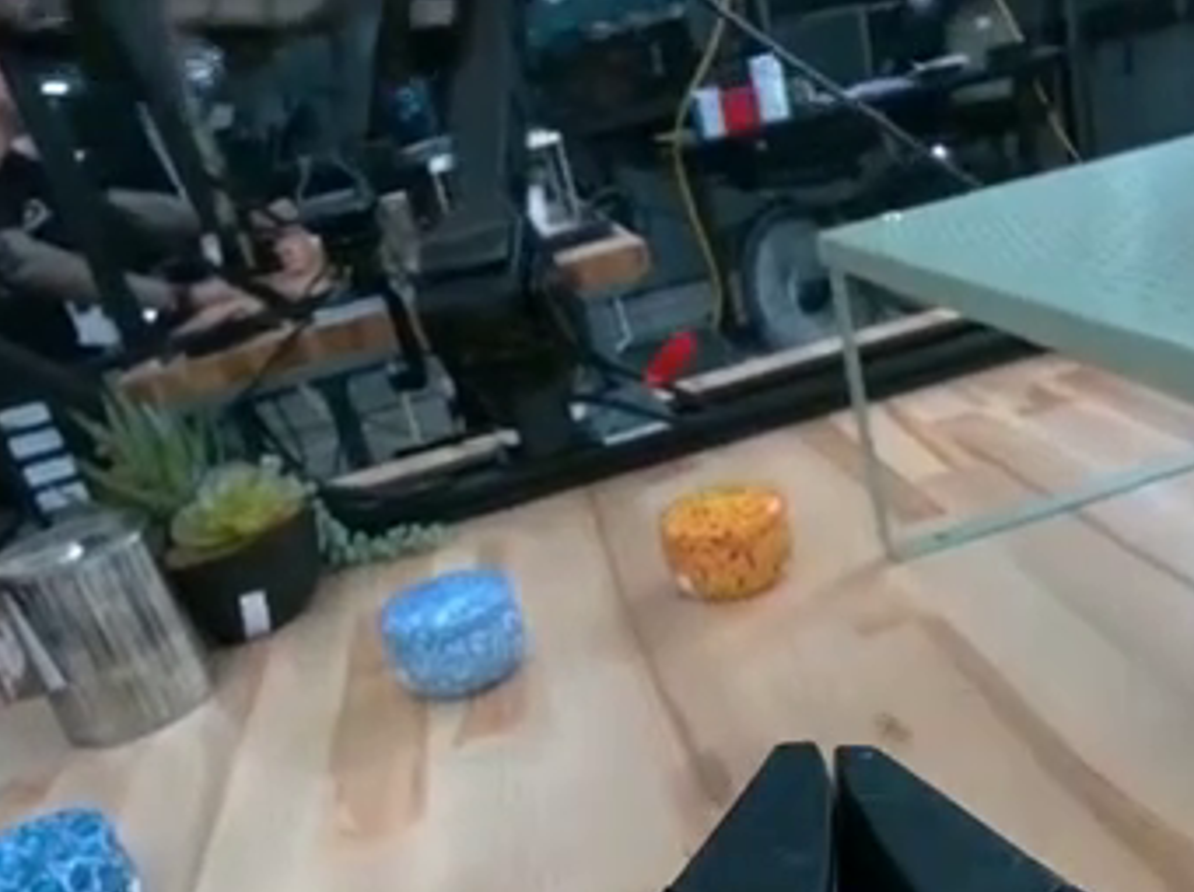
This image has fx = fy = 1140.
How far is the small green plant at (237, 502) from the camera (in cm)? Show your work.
True span ≈ 6.7 cm
Endpoints: (173, 539), (285, 476)
Apparent span = sqrt((285 - 173)^2 + (539 - 476)^2) = 129 px
Distance from the camera = focal length * true span / apparent span = 1140 * 6.7 / 129 = 59.2 cm
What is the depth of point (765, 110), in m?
4.34
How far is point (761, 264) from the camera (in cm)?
361.4
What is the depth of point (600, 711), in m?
0.47
